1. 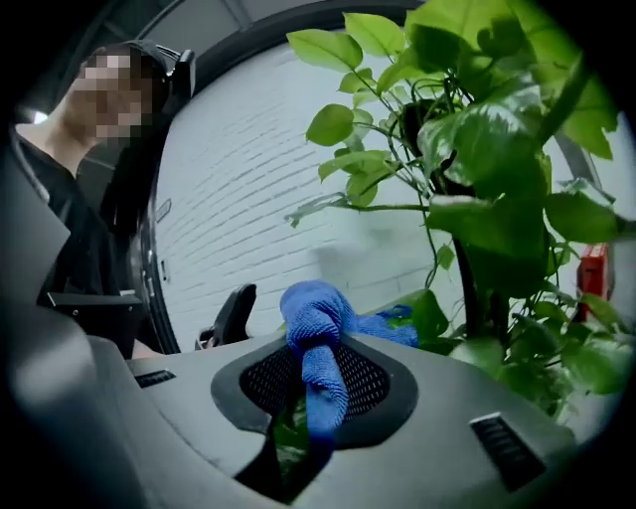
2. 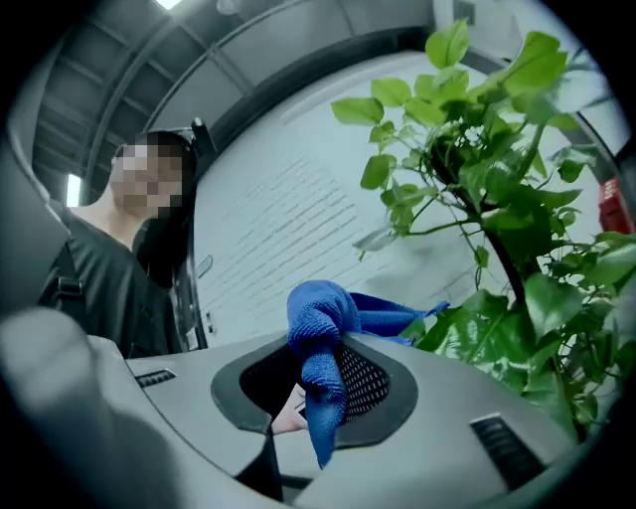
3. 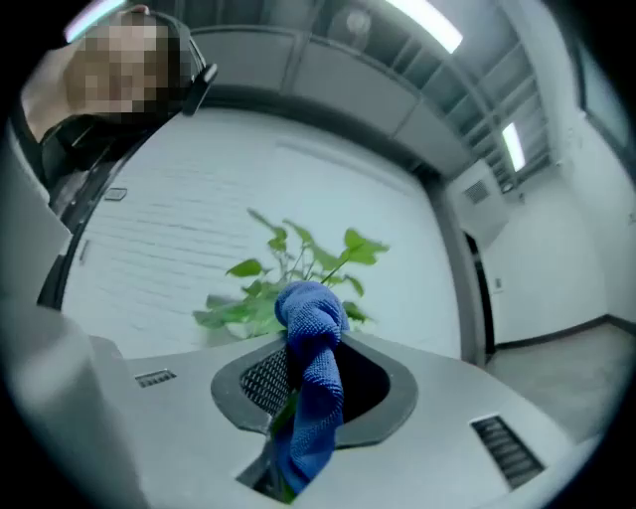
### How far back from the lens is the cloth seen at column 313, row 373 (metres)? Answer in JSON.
{"estimate_m": 0.054}

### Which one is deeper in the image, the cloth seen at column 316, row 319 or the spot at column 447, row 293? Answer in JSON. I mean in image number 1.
{"estimate": "spot at column 447, row 293"}

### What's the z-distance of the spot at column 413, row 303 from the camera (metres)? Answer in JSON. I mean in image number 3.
{"estimate_m": 1.140}

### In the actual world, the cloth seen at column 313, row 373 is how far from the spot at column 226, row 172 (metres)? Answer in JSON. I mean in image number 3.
{"estimate_m": 1.297}

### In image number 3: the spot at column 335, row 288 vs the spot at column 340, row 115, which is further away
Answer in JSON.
{"estimate": "spot at column 340, row 115"}

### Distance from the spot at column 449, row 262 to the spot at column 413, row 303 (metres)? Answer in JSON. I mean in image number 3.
{"estimate_m": 1.040}

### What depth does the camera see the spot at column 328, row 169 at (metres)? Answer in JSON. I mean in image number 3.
{"estimate_m": 1.323}

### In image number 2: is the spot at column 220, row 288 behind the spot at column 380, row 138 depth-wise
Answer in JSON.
{"estimate": true}

